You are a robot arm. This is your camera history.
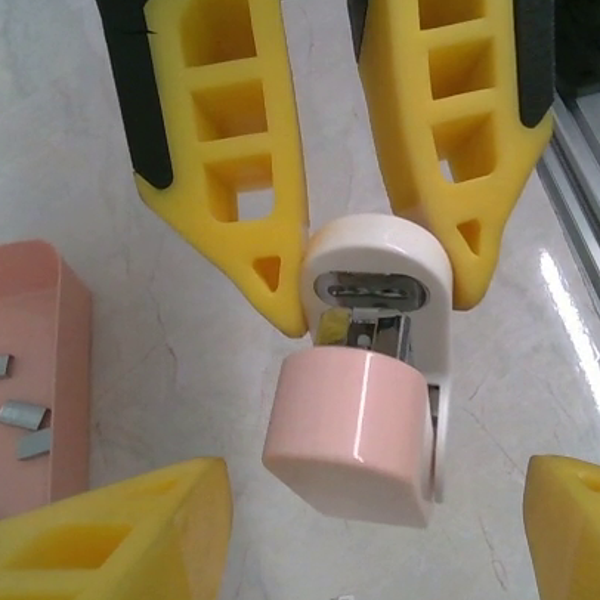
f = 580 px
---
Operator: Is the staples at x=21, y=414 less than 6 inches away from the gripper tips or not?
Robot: no
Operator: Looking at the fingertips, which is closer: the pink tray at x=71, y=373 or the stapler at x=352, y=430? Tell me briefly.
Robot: The stapler.
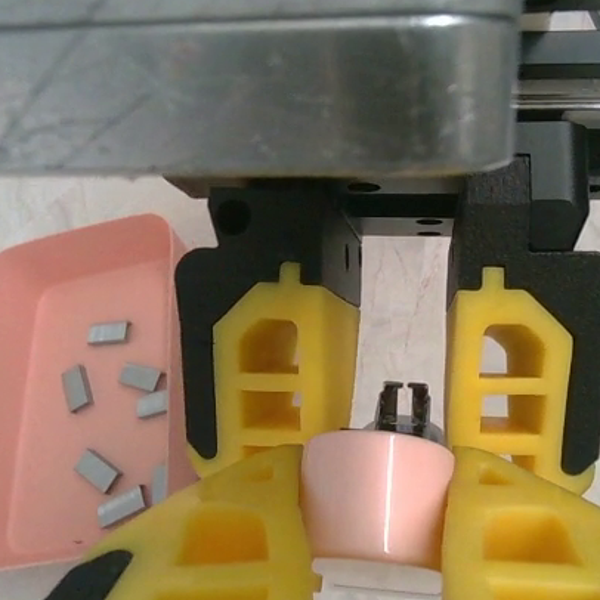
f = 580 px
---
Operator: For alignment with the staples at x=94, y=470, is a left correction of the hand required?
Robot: yes
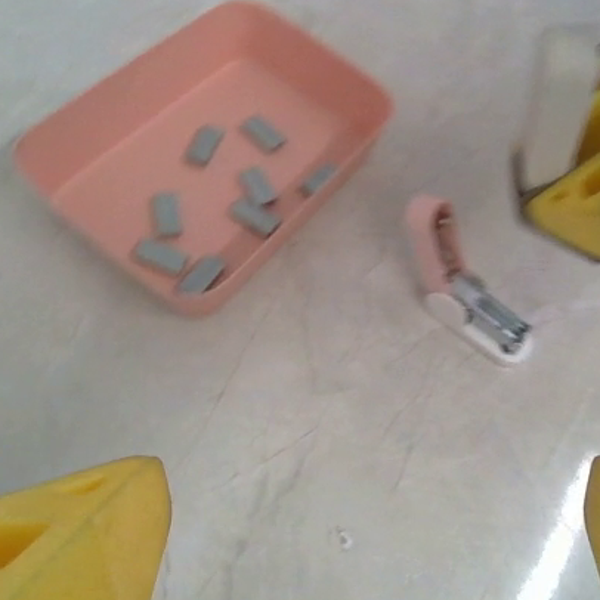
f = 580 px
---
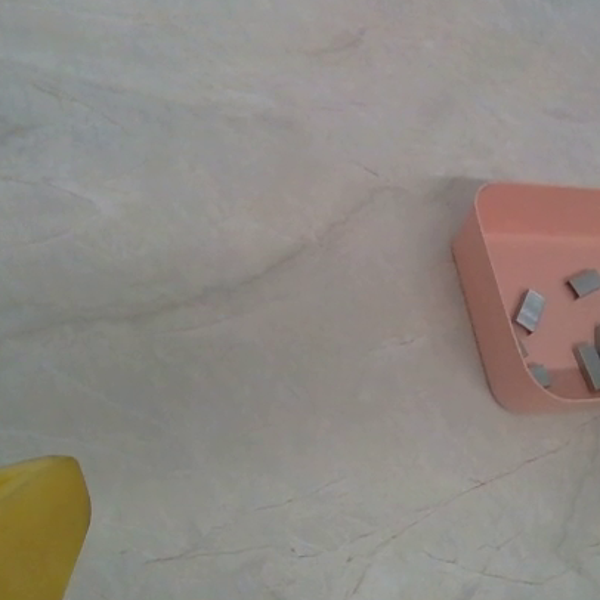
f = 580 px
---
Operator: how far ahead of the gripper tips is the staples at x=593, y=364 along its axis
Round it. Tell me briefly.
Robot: 8 inches along the approach axis.
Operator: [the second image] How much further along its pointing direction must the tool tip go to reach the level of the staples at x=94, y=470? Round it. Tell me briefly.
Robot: Roughly 7 inches ahead of the tips.
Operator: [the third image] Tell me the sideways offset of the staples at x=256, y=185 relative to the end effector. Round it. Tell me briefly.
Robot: 3 inches left.
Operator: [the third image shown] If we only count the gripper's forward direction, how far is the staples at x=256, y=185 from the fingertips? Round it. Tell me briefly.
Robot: 10 inches or so.
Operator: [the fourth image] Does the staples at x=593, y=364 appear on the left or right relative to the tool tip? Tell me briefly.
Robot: Pretty sure it's right.
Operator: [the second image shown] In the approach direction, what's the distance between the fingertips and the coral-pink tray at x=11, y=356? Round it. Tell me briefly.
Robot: That'd be 9 inches.
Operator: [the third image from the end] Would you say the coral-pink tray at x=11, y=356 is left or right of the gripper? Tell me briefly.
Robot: Left, that's it.
